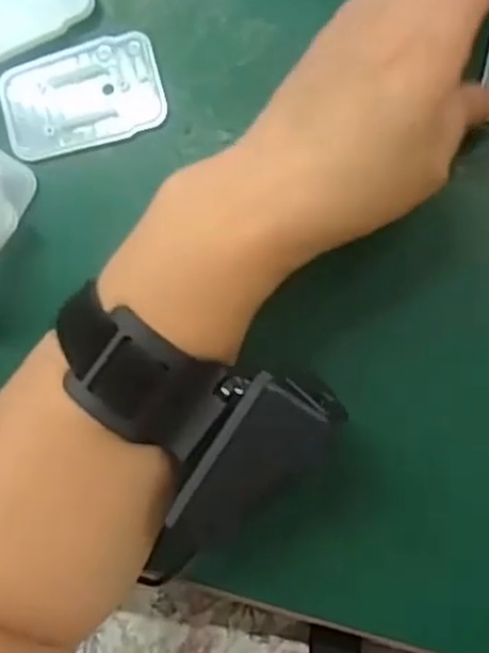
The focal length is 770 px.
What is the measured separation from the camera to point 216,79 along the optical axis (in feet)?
1.061

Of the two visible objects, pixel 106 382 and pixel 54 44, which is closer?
pixel 106 382

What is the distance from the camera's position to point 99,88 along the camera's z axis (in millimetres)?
326

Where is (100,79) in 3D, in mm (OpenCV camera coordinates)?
(-62, -106, 326)

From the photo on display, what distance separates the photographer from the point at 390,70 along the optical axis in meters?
0.237

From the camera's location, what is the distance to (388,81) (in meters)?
0.238

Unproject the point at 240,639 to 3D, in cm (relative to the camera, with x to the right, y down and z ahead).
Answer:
(-0.2, 15.2, 37.8)

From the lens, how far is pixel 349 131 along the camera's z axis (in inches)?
9.47

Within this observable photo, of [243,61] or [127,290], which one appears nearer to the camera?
[127,290]

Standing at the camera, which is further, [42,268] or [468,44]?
[42,268]

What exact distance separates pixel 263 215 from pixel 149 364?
5.9cm

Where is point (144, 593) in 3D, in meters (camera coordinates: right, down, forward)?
(-0.057, 0.152, 0.440)

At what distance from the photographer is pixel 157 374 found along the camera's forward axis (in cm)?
24.5

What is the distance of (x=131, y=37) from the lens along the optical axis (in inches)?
12.88

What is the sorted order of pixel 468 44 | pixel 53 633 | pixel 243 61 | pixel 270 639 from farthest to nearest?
pixel 270 639 → pixel 243 61 → pixel 53 633 → pixel 468 44

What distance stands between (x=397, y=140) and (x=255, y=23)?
0.113 metres

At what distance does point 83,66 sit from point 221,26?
0.061 meters

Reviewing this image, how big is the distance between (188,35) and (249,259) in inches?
5.24

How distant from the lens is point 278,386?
24.9 centimetres

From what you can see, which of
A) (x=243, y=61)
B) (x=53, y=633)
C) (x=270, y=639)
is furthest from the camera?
(x=270, y=639)

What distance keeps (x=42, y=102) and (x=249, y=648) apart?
0.269 metres

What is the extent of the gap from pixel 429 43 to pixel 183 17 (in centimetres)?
13.2

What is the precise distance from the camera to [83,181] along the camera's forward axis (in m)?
0.328
